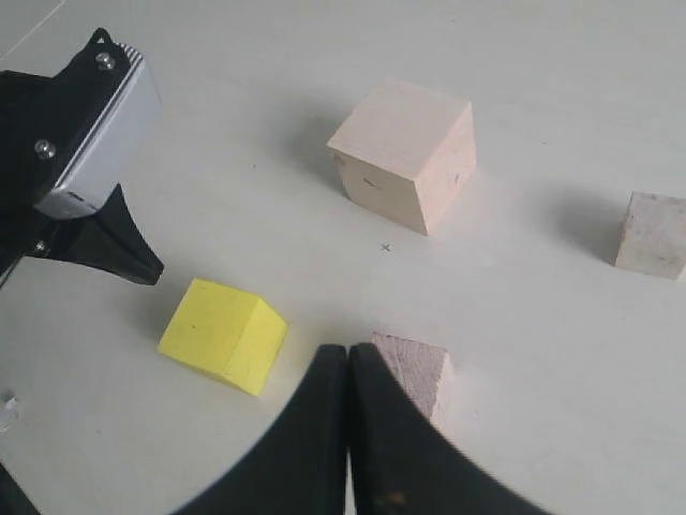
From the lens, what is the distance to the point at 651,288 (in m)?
0.37

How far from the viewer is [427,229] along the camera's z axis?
0.43 m

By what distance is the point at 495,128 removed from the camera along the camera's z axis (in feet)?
1.55

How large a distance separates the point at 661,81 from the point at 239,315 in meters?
0.40

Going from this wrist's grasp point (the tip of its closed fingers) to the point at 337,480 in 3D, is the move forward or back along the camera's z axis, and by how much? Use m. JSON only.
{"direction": "back", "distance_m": 0.047}

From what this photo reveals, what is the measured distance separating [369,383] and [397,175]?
11.32 inches

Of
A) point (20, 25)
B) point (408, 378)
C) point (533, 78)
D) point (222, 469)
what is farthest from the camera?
point (20, 25)

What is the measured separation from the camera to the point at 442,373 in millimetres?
327

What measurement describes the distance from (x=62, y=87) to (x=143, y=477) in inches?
12.01

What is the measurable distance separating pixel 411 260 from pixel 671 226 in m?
0.18

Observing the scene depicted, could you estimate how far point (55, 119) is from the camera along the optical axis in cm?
21.0

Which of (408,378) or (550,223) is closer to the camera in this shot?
(408,378)

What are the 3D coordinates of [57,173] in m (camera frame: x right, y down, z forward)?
(-0.110, -0.024, 0.207)

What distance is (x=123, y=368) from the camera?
1.485 ft

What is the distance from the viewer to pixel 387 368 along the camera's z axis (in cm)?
10.1

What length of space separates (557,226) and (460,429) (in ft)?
0.56

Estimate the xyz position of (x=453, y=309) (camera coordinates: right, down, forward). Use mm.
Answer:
(84, 55, 397)

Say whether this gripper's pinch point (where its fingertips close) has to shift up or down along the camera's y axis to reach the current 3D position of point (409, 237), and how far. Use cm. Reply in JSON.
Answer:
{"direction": "up", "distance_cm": 3.3}

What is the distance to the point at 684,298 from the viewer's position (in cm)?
35.8

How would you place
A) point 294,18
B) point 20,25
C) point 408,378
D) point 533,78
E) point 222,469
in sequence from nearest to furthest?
point 408,378
point 222,469
point 533,78
point 294,18
point 20,25

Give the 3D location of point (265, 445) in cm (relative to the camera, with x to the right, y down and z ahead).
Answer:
(-1.1, 3.0, 7.7)

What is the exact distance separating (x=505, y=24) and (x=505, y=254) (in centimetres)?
26.4

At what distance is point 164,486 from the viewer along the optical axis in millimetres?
390

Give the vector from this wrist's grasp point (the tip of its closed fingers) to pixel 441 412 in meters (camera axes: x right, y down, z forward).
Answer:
(0.062, 0.079, 0.219)

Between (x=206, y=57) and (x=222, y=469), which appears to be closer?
(x=222, y=469)

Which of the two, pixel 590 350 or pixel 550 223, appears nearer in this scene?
pixel 590 350

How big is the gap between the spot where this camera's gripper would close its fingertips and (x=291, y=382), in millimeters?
297
